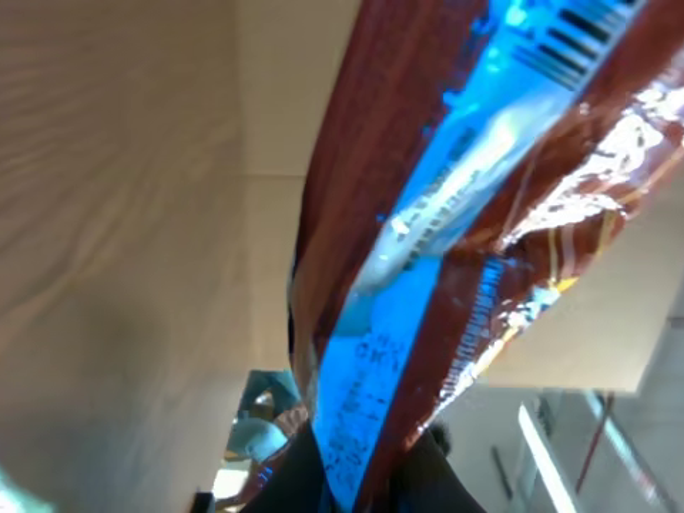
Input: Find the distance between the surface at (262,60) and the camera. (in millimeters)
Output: ~697 millimeters
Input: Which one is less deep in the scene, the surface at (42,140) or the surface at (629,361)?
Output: The surface at (42,140)
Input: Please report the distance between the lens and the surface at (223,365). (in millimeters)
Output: ~697 millimeters
